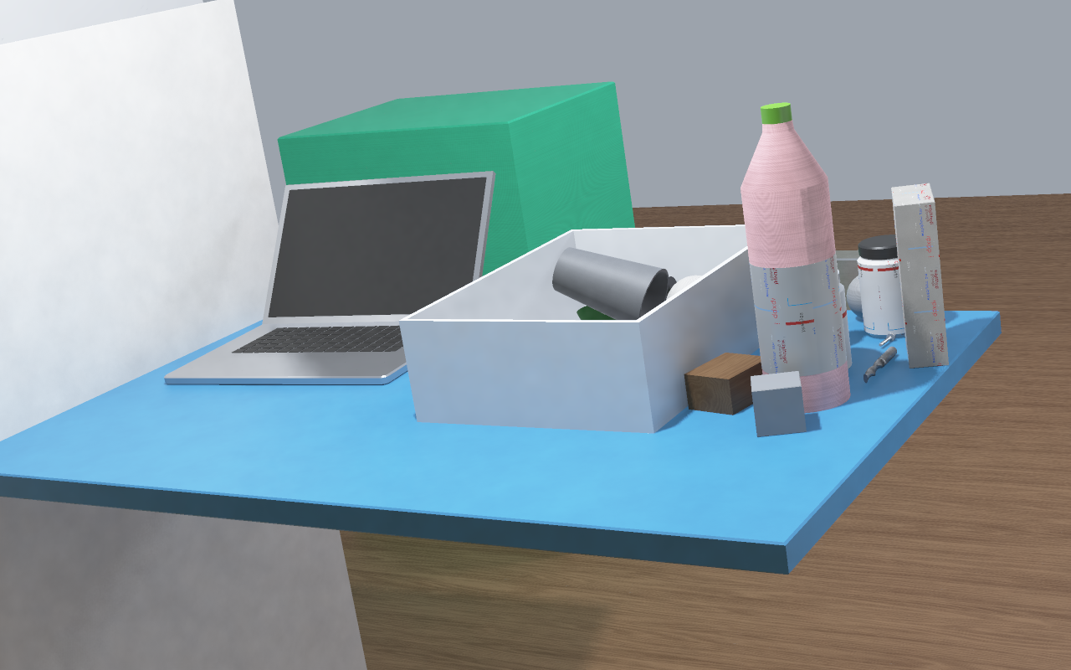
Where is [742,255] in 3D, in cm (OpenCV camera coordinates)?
(23.8, -9.2, 183.2)

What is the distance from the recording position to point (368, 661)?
3181 millimetres

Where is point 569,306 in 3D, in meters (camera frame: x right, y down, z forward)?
(0.044, -0.038, 2.080)

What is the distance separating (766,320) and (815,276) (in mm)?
69

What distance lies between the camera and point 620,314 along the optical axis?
68.25 inches

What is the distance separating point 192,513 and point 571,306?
0.605 metres

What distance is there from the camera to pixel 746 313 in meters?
1.844

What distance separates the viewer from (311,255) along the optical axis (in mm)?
2308

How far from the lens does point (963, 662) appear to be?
111.11 inches

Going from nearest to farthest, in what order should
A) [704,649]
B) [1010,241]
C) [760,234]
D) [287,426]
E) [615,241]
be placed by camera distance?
[760,234] < [287,426] < [615,241] < [704,649] < [1010,241]

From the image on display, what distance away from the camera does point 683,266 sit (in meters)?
2.021

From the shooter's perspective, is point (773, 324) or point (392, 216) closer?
point (773, 324)

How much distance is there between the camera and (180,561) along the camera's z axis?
2.252 metres

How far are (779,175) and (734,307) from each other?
10.58 inches

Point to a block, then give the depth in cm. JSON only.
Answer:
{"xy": [723, 383], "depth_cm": 165.9}

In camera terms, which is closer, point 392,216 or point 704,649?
point 392,216

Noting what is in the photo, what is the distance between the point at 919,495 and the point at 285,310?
1.790 meters

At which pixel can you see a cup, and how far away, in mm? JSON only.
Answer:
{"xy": [610, 283], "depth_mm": 1730}

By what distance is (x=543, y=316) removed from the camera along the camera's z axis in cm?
202.4
